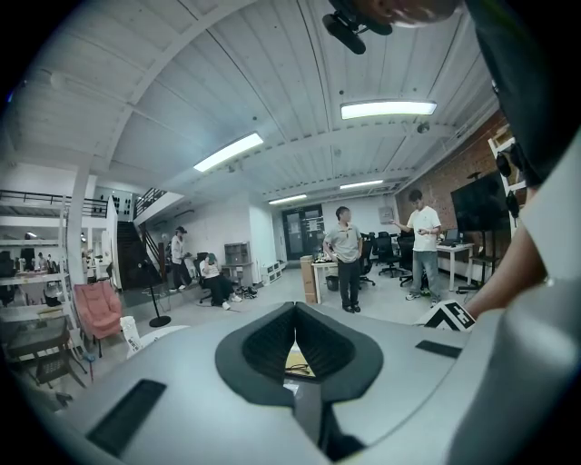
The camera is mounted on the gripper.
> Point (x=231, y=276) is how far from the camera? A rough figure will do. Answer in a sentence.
The estimated depth of point (x=231, y=276) from the camera is 3.84m.
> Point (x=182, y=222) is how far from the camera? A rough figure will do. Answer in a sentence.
The estimated depth of point (x=182, y=222) from the camera is 4.45m.
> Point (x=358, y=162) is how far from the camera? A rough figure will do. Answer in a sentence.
The estimated depth of point (x=358, y=162) from the camera is 2.94m.
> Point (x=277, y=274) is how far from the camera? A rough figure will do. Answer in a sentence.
The estimated depth of point (x=277, y=274) from the camera is 4.54m.
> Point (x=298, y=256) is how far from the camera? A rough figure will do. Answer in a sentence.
The estimated depth of point (x=298, y=256) from the camera is 5.20m.
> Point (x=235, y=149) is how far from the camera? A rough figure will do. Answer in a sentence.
The estimated depth of point (x=235, y=149) from the camera is 1.55m.
